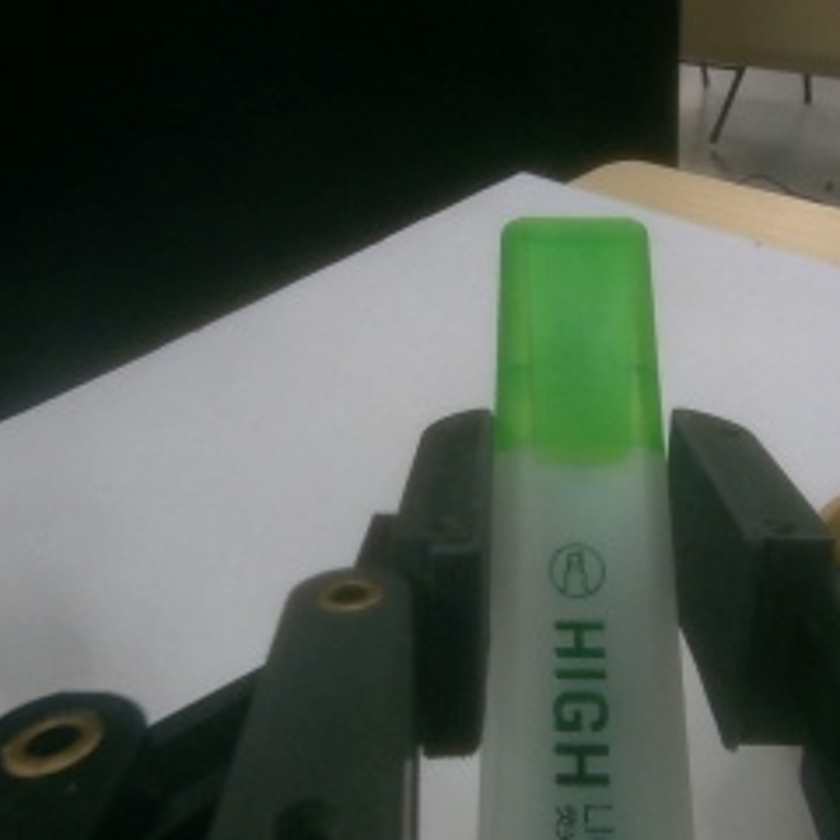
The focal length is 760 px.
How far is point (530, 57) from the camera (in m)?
1.019
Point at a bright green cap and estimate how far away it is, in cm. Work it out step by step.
Location: (579, 358)
Endpoints: (502, 339), (652, 339)
Apparent size = 652 - 502 = 150 px
Actual size: about 1.8 cm
Distance = focal length * actual size / apparent size = 760 * 1.8 / 150 = 9.1 cm
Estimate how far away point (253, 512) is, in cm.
30.1
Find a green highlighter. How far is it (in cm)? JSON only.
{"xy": [582, 778], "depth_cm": 7.2}
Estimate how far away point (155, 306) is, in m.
0.804
